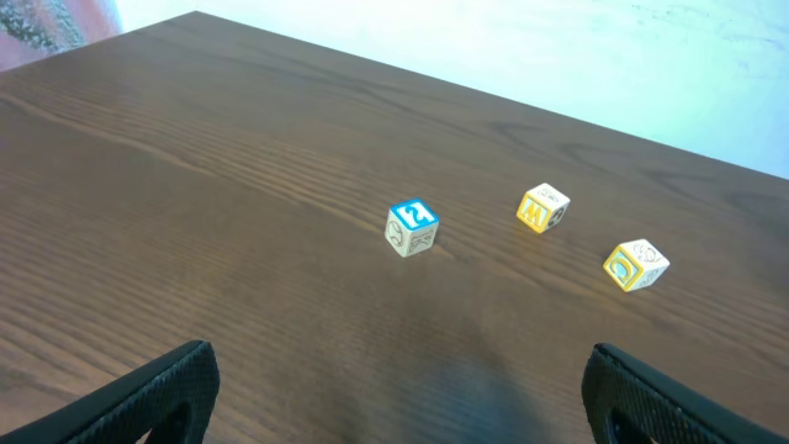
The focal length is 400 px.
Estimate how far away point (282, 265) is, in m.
0.292
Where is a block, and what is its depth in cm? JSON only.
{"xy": [412, 222], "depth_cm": 30.3}
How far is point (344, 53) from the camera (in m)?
0.607
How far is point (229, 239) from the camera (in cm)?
30.3
